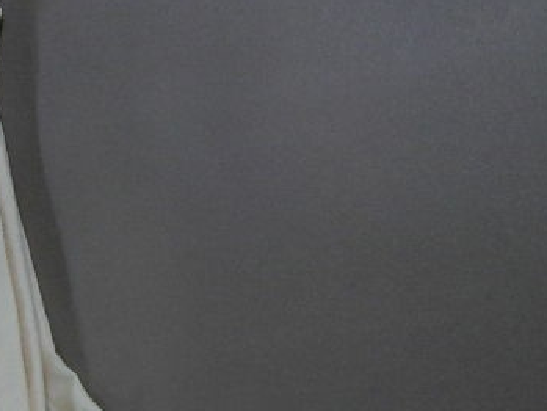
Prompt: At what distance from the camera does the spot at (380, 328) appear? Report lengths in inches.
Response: Around 9.0 inches.

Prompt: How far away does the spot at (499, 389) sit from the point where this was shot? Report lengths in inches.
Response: Depth: 8.7 inches.

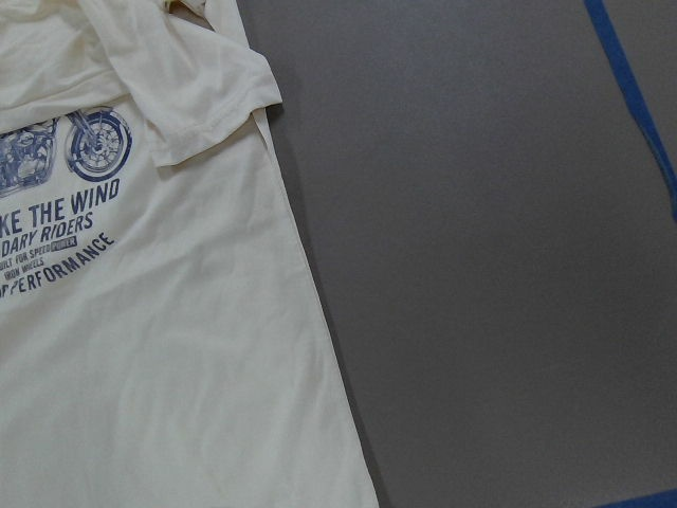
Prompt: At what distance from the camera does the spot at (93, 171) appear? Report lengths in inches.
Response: Around 13.5 inches.

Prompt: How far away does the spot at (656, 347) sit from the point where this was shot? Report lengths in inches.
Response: Depth: 10.4 inches.

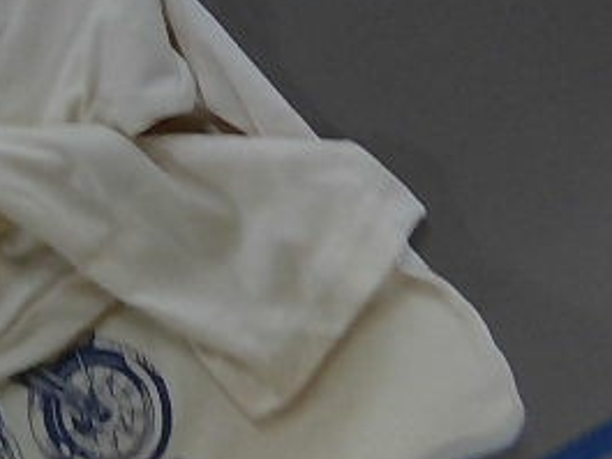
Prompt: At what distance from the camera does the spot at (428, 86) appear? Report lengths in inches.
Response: Around 14.7 inches.

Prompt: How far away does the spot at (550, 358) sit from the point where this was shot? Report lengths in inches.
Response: Depth: 15.0 inches.

